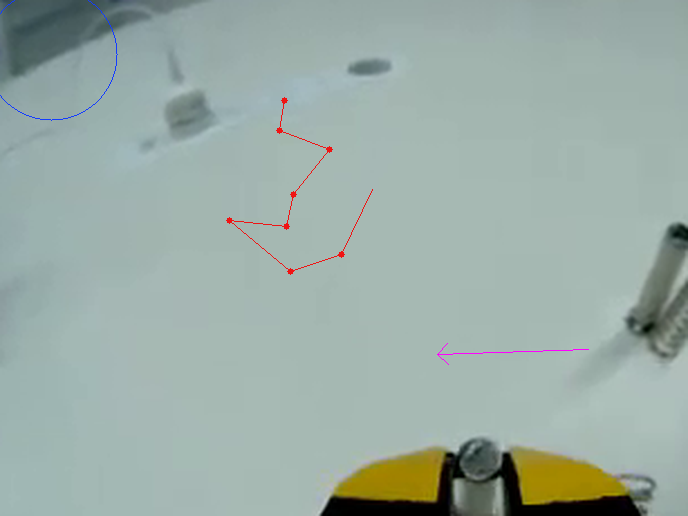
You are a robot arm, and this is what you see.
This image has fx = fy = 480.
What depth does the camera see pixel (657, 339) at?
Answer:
17.2 centimeters.
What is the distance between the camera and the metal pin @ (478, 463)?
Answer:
10.7 centimeters.
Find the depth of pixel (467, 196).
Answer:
26.5 centimeters.
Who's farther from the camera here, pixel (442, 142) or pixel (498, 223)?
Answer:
Pixel (442, 142).
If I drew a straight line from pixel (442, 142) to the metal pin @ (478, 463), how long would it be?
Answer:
24.1 centimeters.
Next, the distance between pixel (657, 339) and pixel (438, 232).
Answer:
12.4 centimeters.
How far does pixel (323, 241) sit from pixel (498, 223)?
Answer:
9.4 centimeters.
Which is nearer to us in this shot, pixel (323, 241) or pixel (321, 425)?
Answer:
Pixel (321, 425).
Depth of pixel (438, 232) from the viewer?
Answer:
24.7 centimeters.
